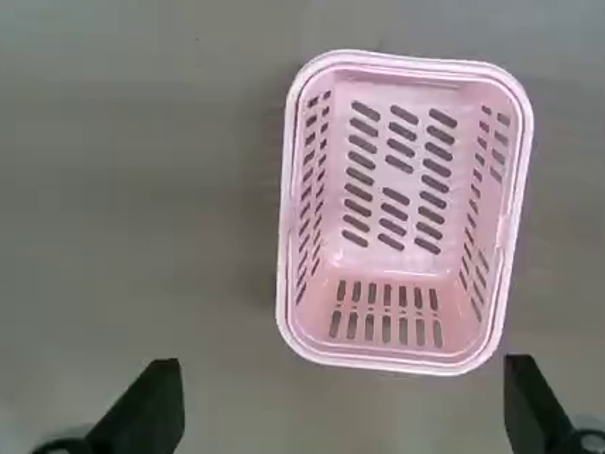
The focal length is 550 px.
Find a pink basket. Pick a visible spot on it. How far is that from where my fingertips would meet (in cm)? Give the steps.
Where the fingertips would meet: at (348, 360), depth ≈ 15.6 cm
Pink basket: at (406, 151), depth ≈ 59.3 cm
Forward = object depth - fingertip depth = 59.3 - 15.6 = 43.7 cm
Right of the fingertips ≈ 3.9 cm
Down from the fingertips ≈ -7.3 cm
Straight-line distance = √(forward² + right² + down²) = √(43.7² + 3.9² + (-7.3)²) = 44.5 cm
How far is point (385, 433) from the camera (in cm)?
67.5
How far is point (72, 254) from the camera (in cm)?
63.3
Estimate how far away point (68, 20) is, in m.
0.572
